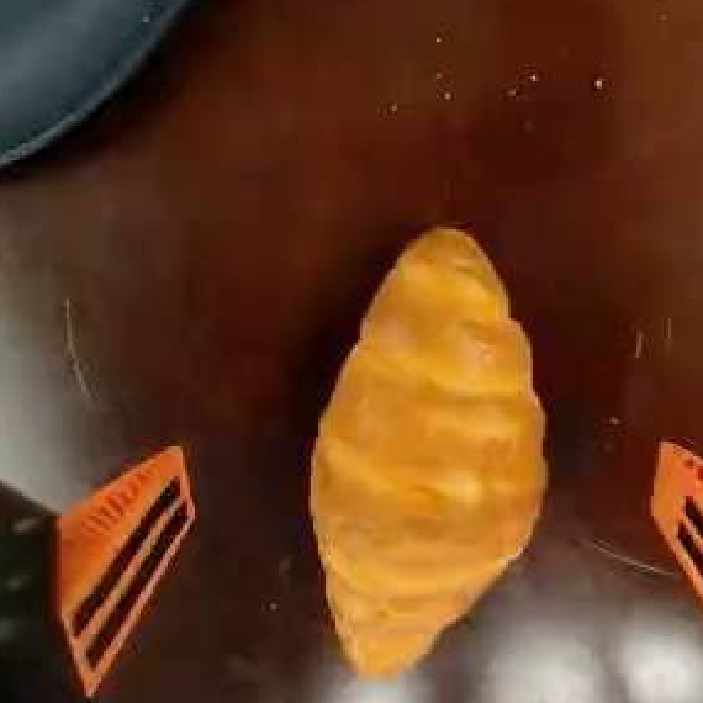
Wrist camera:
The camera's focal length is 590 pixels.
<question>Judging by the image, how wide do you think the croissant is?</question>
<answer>roughly 62 millimeters</answer>
